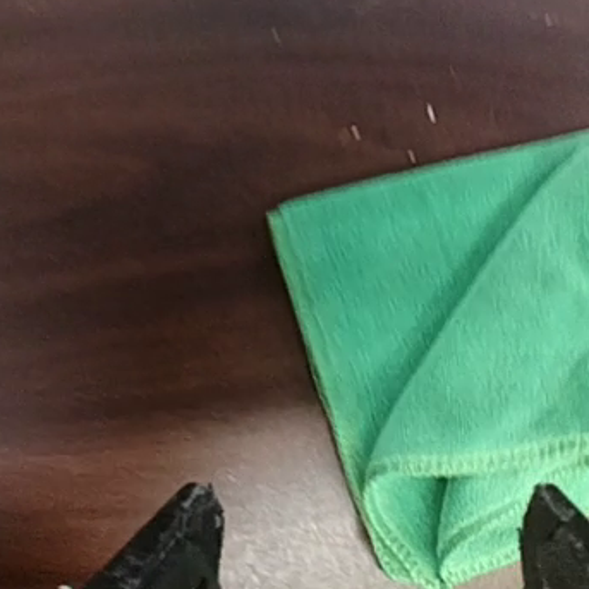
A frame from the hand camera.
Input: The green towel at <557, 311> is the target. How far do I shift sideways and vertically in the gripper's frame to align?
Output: Right by 7.1cm; down by 3.1cm.
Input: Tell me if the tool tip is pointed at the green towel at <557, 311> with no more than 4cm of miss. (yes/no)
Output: No.
